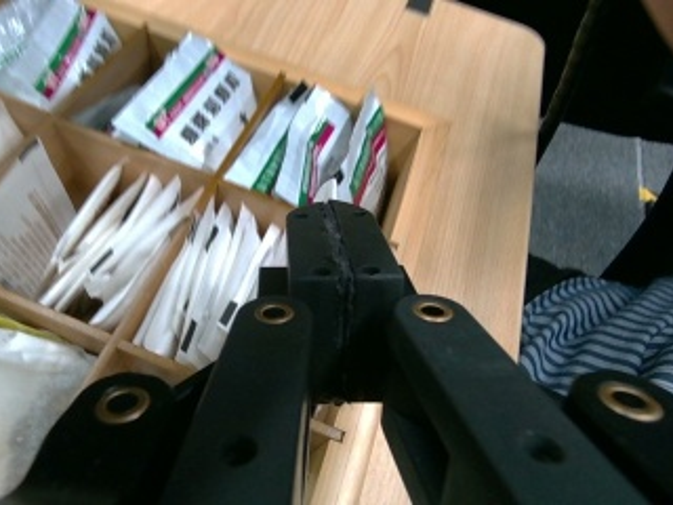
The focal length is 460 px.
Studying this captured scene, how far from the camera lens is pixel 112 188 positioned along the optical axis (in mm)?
170

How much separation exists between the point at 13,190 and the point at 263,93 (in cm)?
11.3

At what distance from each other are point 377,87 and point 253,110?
15.5 cm

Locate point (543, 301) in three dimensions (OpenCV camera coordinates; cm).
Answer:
(14.9, 3.6, 34.6)

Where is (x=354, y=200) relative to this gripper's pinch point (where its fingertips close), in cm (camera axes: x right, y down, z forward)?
(0.7, -2.2, 6.3)

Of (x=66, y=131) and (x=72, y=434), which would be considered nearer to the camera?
(x=72, y=434)

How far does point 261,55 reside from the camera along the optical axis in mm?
211

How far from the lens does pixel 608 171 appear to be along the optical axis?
139.3cm

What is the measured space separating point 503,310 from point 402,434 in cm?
19.4

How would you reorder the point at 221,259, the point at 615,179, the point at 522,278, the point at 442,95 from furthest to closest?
the point at 615,179
the point at 442,95
the point at 522,278
the point at 221,259

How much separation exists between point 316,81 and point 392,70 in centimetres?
16.4

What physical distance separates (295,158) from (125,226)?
0.231ft

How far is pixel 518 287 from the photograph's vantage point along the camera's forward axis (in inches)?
10.51

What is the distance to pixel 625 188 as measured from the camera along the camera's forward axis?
4.488 feet

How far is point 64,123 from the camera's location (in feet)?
0.544

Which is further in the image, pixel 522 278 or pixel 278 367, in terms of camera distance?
pixel 522 278

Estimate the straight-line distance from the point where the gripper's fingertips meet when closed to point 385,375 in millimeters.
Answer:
33

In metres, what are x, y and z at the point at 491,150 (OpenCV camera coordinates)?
(0.106, -0.071, 0.327)

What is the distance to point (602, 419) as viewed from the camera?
60 mm

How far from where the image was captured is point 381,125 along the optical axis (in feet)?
0.675

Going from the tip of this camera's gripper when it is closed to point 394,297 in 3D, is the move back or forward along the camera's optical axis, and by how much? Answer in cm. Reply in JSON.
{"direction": "back", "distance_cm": 2.4}

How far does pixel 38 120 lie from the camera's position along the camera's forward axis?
0.168 meters

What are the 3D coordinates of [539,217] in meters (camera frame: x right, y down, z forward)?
(0.520, -0.090, 1.229)

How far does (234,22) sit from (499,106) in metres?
0.212

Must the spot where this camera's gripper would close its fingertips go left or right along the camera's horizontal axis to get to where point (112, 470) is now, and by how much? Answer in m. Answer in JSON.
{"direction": "left", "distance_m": 0.024}

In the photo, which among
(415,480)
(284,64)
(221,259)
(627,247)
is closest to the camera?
(415,480)

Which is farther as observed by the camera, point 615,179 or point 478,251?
point 615,179
